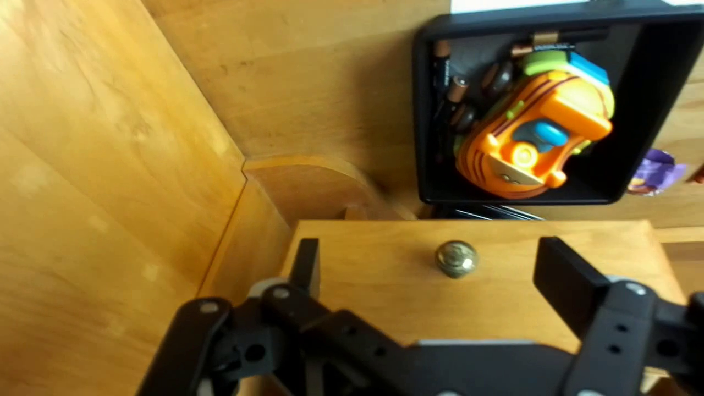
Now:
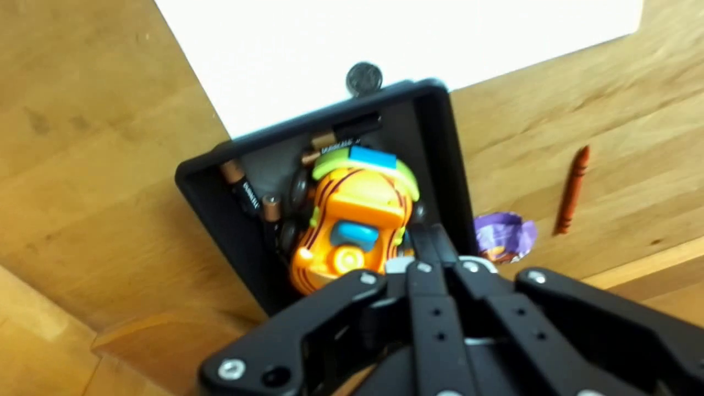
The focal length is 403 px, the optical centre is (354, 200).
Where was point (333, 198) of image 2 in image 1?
[554, 98]
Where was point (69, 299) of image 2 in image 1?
[235, 123]
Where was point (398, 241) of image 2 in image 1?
[576, 151]
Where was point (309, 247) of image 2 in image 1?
[496, 135]
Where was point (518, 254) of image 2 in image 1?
[655, 190]
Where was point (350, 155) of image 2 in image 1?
[569, 60]
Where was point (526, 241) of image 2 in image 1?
[669, 180]
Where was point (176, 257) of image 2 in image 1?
[343, 111]
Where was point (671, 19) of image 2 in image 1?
out of view
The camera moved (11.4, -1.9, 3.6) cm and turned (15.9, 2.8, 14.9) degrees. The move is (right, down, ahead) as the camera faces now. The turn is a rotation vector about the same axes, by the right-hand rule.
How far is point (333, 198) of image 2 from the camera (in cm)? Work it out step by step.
Match in image 1: (554, 98)
Lens distortion: small
With the camera's turn undone = (554, 98) rotated by (-15.9, -2.8, -14.9) degrees = (505, 170)
Parallax in x = 505 − 333 = 172 px
Pixels from centre = 505 − 354 = 151 px
Depth = (focal length × move right − pixels from centre × move ahead) ÷ parallax = (403 × 11.4 − 151 × 3.6) ÷ 172 = (4594.2 − 543.6) ÷ 172 = 4050.6 ÷ 172 = 23.6 cm
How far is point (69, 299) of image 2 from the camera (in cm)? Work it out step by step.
Match in image 1: (235, 123)
Lens distortion: small
With the camera's turn undone = (235, 123) rotated by (-15.9, -2.8, -14.9) degrees = (212, 270)
Parallax in x = 212 − 69 = 143 px
Pixels from centre = 212 − 354 = -142 px
Depth = (focal length × move right − pixels from centre × move ahead) ÷ parallax = (403 × 11.4 − (-142) × 3.6) ÷ 143 = (4594.2 − (-511.2)) ÷ 143 = 5105.4 ÷ 143 = 35.7 cm
